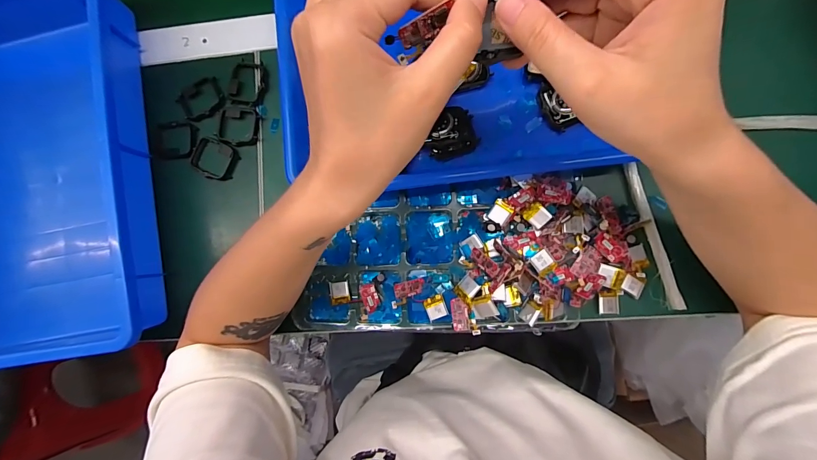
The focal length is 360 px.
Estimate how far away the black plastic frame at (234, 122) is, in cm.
36.9
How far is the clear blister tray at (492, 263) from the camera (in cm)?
33.0
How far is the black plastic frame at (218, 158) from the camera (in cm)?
37.3
